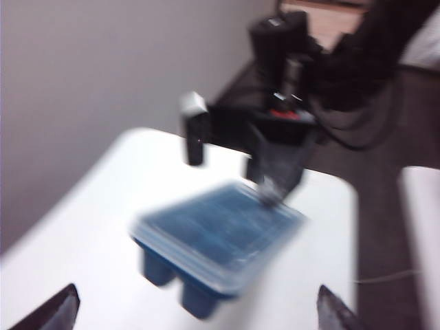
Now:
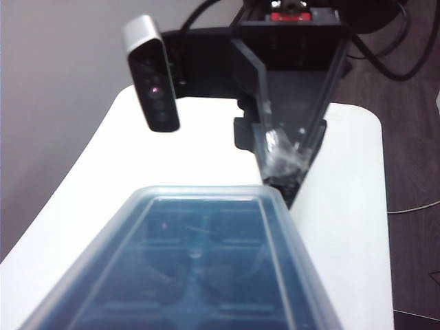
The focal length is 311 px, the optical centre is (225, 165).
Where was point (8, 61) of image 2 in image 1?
[21, 91]
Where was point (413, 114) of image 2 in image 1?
[380, 191]
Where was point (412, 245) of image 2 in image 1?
[375, 317]
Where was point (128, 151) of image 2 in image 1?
[128, 189]
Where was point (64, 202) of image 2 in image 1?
[62, 229]
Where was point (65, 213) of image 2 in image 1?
[62, 240]
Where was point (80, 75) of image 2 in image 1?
[83, 113]
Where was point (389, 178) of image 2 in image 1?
[357, 248]
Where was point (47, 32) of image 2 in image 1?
[62, 72]
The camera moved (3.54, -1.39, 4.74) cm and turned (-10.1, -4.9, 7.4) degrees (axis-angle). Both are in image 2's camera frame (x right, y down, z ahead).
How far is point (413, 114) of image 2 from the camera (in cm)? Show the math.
Same point in image 1: (380, 191)
Lens distortion: small
Without the rotation = (380, 191) rotated by (10.1, 4.9, -7.4) degrees = (415, 113)
Disparity in x = 415 - 413 = 2 px, too small to triangulate
Estimated depth ≈ 140.7 cm
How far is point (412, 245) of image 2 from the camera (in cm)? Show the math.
Same point in image 1: (375, 317)
Lens distortion: small
Without the rotation = (375, 317) rotated by (10.1, 4.9, -7.4) degrees = (413, 238)
Disparity in y = 238 - 245 = -7 px, too small to triangulate
Estimated depth ≈ 102.3 cm
